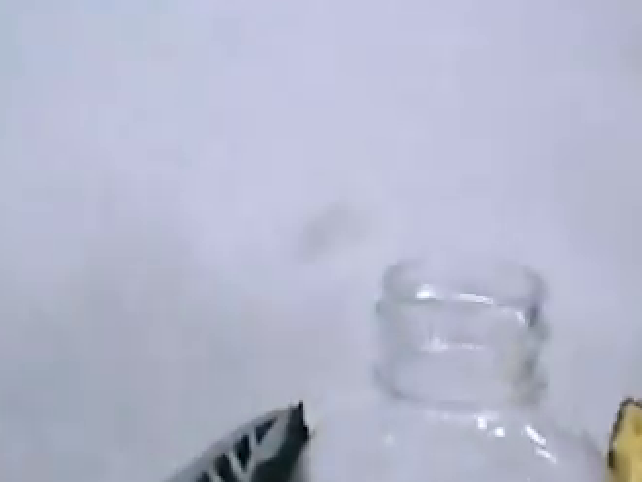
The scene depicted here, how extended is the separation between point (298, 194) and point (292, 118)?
2.6 cm

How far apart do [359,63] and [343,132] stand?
27mm

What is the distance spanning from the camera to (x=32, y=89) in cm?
25.5

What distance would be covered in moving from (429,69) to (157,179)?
90 millimetres

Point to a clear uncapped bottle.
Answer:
(458, 337)

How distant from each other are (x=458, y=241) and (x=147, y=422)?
0.311 feet

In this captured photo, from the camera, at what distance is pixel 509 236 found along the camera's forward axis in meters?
0.243

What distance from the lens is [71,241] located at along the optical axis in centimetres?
23.1

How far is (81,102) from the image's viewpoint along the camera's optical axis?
10.02 inches

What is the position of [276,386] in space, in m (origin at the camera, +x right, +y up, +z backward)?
(-0.011, -0.036, -0.215)

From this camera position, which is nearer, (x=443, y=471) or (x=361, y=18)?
(x=443, y=471)

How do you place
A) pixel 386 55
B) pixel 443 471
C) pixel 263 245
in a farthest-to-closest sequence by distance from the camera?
pixel 386 55 → pixel 263 245 → pixel 443 471

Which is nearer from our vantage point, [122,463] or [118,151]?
[122,463]

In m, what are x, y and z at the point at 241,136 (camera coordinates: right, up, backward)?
(-0.022, 0.029, -0.254)

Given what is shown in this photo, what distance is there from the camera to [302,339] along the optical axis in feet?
0.729

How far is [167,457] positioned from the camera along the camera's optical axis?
0.667ft

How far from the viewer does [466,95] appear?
270mm

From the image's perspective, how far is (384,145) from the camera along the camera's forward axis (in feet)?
0.843
